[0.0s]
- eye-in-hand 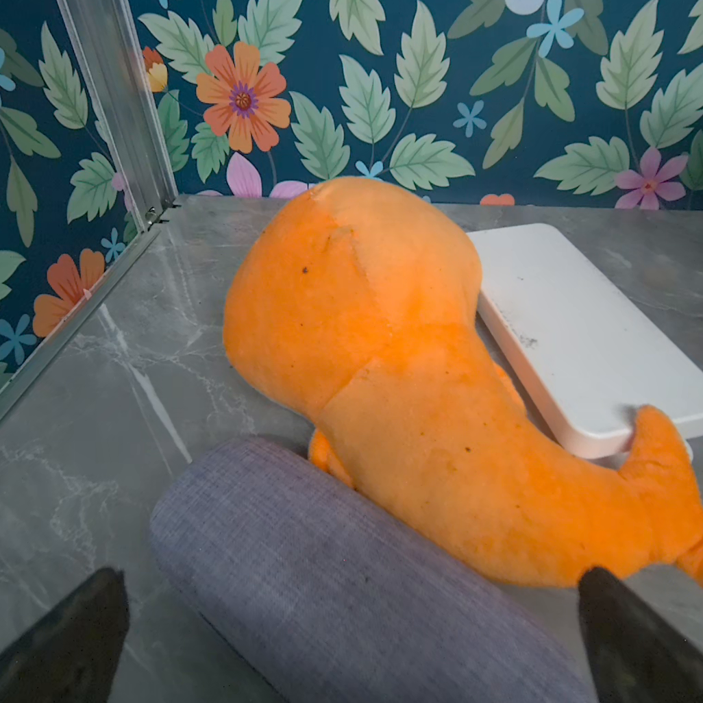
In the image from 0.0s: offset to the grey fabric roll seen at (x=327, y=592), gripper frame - Left by 0.010m, down by 0.048m, forward by 0.033m
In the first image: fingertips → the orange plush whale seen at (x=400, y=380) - 0.089m
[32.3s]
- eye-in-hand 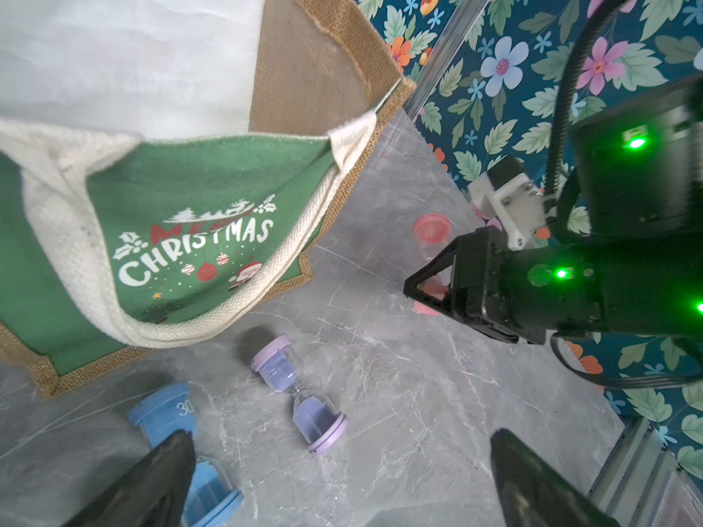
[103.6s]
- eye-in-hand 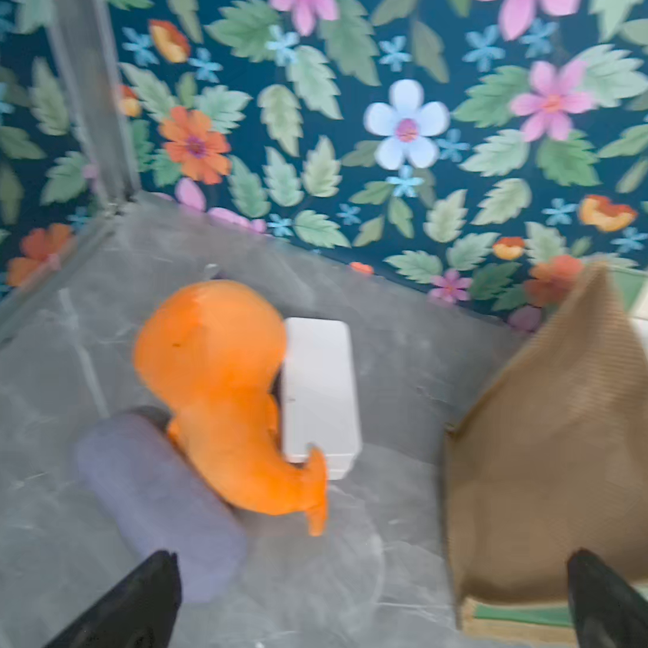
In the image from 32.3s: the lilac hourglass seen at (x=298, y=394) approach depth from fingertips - 0.156m
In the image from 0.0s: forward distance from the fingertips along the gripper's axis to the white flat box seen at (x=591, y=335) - 0.120m
